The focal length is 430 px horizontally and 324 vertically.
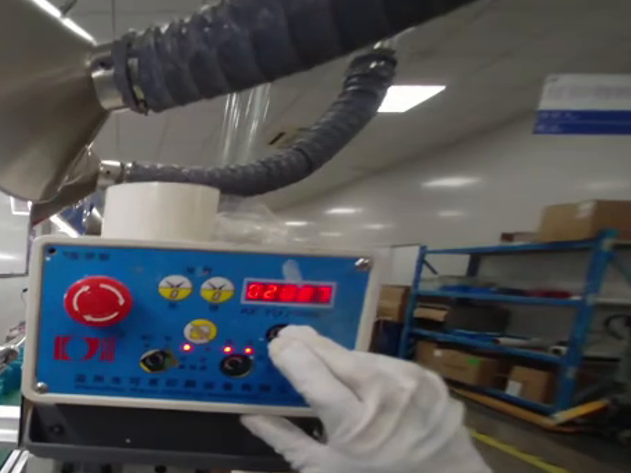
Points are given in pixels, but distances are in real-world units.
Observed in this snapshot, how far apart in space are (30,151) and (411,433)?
0.663 metres

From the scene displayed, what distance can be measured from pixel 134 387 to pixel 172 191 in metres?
0.191

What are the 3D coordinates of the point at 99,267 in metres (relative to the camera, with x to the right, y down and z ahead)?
(-0.114, 0.018, 0.240)

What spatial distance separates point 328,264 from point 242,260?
0.051 m

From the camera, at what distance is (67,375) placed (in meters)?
0.226

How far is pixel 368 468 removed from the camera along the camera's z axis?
0.776ft

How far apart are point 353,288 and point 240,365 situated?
0.300ft

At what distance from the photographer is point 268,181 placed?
1.313 meters

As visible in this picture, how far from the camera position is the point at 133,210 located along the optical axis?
317 mm

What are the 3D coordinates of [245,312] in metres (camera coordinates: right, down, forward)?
(-0.035, 0.059, 0.280)

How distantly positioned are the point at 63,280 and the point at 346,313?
0.579 feet

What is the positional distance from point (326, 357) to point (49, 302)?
0.162 metres

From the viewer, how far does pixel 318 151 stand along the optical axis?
1.439 meters

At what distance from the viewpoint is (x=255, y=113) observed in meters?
2.977

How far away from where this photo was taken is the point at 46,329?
0.733ft

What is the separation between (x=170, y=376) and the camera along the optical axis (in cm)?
25.7

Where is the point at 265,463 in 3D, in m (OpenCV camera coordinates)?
(-0.019, 0.204, 0.294)

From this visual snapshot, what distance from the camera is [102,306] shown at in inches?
8.51
